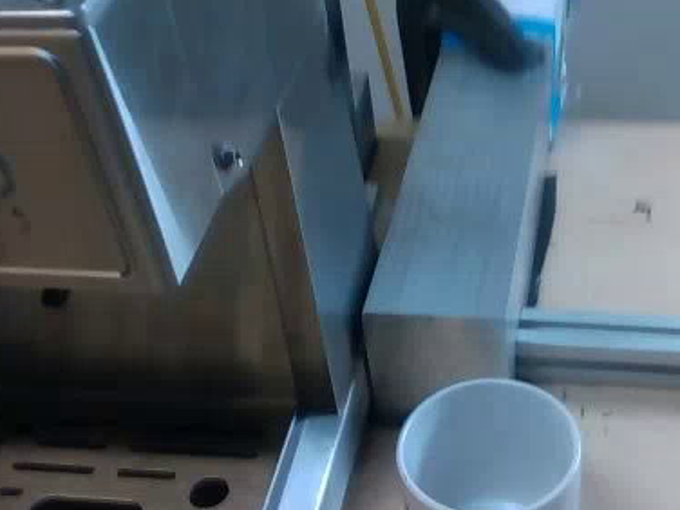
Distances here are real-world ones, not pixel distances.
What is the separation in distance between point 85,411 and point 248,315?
0.113m

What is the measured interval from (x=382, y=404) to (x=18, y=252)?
0.926 feet

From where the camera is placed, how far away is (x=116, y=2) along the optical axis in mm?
329

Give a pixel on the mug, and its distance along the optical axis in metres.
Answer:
(489,494), 0.546 metres

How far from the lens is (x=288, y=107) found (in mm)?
482

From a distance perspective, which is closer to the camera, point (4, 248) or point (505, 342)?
point (4, 248)

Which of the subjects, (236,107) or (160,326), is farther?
(160,326)

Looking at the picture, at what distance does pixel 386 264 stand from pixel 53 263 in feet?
0.833

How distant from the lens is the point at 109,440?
56.4 cm

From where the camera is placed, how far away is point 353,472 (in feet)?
1.897

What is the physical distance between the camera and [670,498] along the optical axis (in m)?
0.552

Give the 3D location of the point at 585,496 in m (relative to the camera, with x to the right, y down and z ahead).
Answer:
(0.127, 0.125, 0.561)

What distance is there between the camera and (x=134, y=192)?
0.350 meters

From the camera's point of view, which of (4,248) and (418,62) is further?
(418,62)

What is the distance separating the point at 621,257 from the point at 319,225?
258mm

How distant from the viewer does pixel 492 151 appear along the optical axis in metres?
0.673

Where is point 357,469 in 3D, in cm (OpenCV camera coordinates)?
(0.9, 11.7, 59.7)

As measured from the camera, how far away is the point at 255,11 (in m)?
0.438
